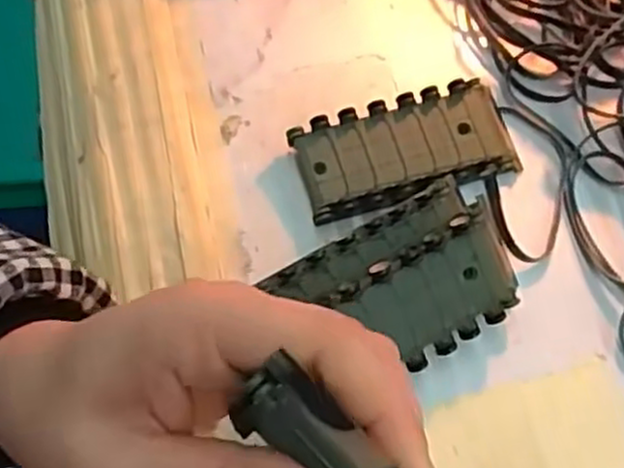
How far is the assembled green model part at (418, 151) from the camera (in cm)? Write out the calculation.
Opposite edges: (300, 176), (502, 120)
True span ≈ 9.1 cm
Span in the image = √((502 − 300)² + (176 − 120)²) = 210 px
Focal length ≈ 760 px
Depth = focal length × true span ÷ span in the image = 760 × 9.1 ÷ 210 = 32.9 cm
